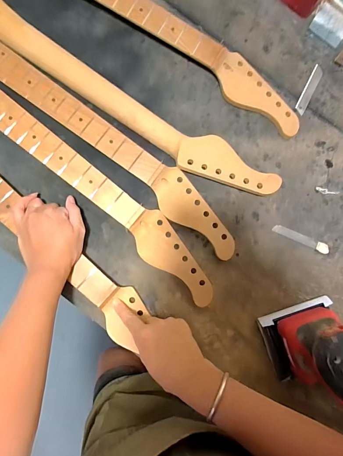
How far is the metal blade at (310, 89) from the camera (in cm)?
51.8
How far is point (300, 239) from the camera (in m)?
0.495
